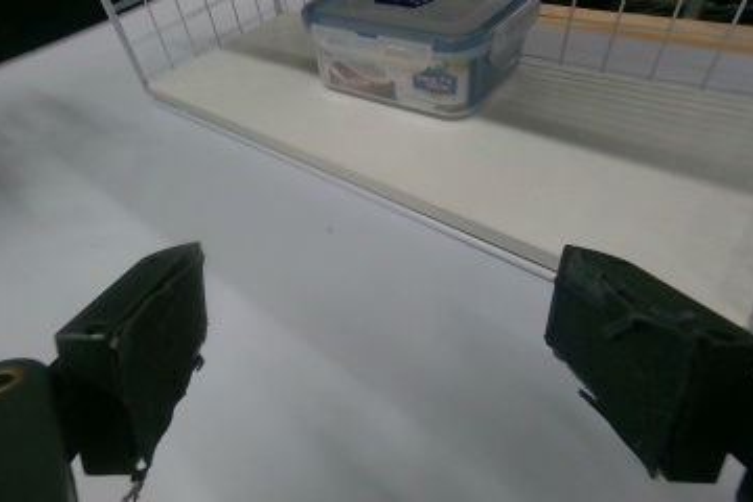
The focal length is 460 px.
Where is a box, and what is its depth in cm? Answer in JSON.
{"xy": [417, 55], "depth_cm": 23.9}
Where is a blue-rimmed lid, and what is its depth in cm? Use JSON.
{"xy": [450, 26], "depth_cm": 23.1}
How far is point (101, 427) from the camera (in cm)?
6.7
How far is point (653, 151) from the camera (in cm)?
21.8
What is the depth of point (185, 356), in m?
0.083
